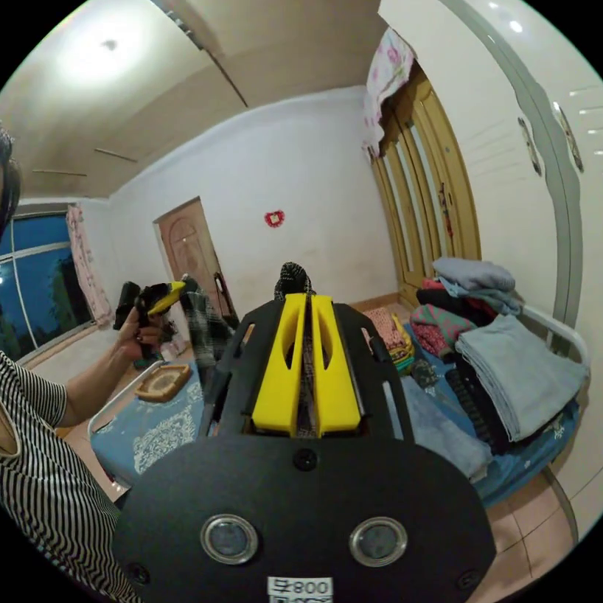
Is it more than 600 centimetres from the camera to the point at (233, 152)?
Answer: nope
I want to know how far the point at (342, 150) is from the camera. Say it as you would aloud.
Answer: three hundred ten centimetres
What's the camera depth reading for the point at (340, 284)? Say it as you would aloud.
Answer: three hundred ninety-one centimetres
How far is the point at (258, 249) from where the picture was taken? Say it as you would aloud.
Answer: three hundred seventy-eight centimetres
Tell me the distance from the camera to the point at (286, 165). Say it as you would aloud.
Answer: three hundred twenty-six centimetres
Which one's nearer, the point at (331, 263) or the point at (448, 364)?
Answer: the point at (448, 364)
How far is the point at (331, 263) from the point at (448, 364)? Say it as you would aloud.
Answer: two hundred ninety-five centimetres
